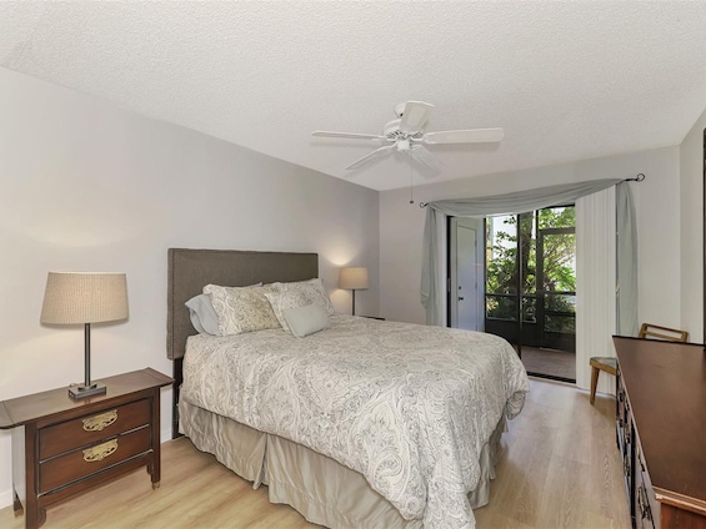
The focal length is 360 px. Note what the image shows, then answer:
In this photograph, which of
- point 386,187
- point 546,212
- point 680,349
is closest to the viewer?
point 680,349

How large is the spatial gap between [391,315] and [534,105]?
3346 millimetres

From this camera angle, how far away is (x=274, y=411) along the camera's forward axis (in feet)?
6.71

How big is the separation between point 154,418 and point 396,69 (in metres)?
2.49

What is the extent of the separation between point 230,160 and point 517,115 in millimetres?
2401

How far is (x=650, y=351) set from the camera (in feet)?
6.41

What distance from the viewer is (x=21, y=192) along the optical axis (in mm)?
2125

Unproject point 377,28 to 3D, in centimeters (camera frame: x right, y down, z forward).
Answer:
(12, -110, 168)

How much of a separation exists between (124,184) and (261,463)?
2104 mm

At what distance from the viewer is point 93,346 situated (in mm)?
2398

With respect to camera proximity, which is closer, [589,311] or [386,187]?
[589,311]

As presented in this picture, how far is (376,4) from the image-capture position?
5.02ft

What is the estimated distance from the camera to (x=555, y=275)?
4247 millimetres

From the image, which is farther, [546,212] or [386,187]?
[386,187]

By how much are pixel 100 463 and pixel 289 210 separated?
262 centimetres

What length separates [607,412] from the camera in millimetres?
3259

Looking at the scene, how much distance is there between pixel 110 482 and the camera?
2.08 m

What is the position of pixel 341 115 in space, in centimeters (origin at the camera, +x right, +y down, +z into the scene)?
(-8, -108, 263)

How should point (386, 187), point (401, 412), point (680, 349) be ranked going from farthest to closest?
1. point (386, 187)
2. point (680, 349)
3. point (401, 412)

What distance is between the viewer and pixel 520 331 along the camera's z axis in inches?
179

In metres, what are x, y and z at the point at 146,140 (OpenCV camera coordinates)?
(-1.53, -0.92, 2.70)

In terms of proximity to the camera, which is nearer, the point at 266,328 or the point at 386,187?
the point at 266,328

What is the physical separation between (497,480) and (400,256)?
3251 mm
